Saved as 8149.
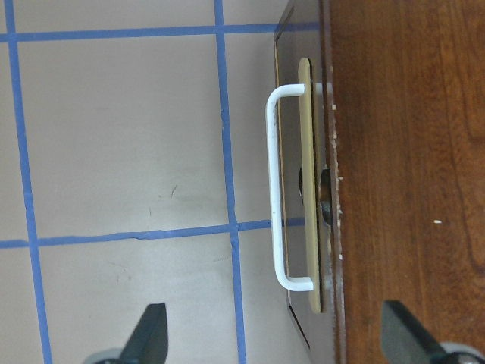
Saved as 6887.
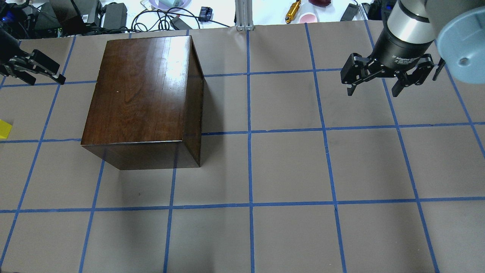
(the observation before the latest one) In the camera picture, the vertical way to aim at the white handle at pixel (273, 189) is up.
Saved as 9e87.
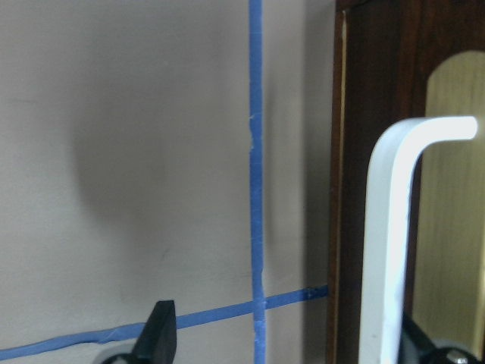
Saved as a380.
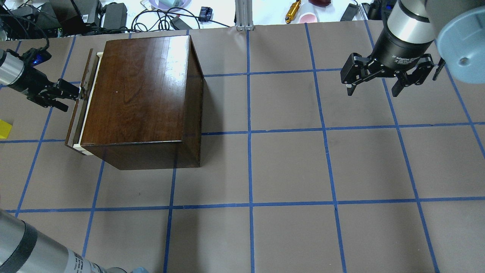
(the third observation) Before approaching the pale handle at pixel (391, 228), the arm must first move 4.2 cm to the right and 4.4 cm up.
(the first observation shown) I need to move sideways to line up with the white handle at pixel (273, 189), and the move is 1.1 cm to the right.
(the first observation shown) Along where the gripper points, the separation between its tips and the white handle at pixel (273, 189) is 14.5 cm.
